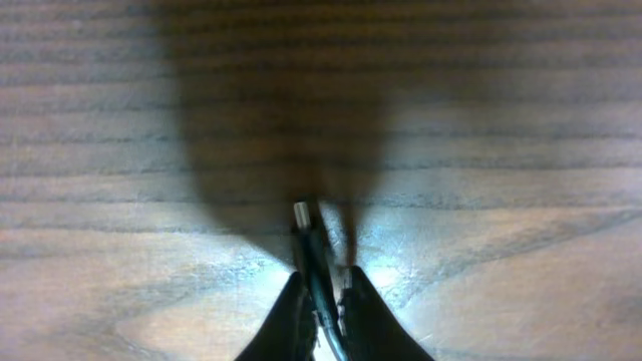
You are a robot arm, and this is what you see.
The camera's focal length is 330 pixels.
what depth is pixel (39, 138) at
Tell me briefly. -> Pixel (39, 138) lies at roughly 7.7 centimetres from the camera.
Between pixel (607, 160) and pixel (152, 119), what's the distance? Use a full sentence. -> The actual distance between pixel (607, 160) and pixel (152, 119) is close to 11.4 centimetres.
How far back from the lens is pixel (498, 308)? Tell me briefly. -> The depth at pixel (498, 308) is 11.1 centimetres.
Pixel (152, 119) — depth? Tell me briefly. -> By my estimate, pixel (152, 119) is 7.6 centimetres from the camera.
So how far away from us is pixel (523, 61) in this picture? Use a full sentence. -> In this image, the depth of pixel (523, 61) is roughly 7.1 centimetres.
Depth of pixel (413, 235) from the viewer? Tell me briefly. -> In camera coordinates, pixel (413, 235) has a depth of 9.5 centimetres.
